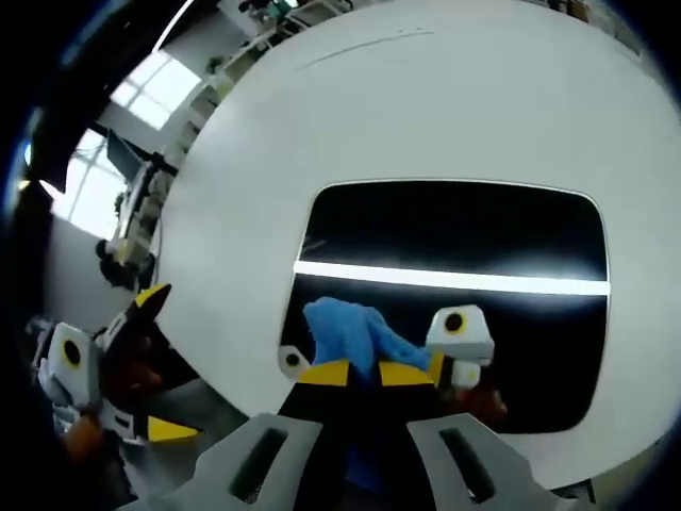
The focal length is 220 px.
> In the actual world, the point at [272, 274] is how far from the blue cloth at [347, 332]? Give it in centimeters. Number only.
11
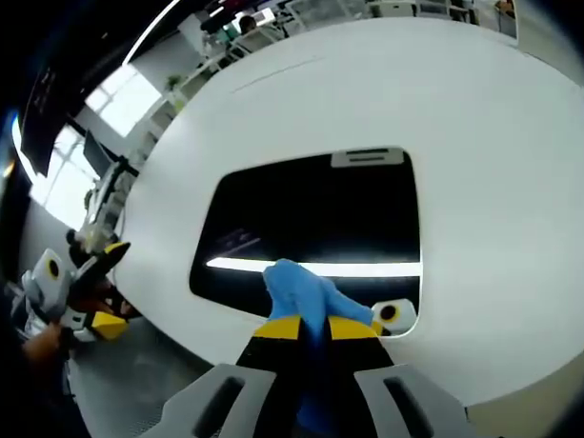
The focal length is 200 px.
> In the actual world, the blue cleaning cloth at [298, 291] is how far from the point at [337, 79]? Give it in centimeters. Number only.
33
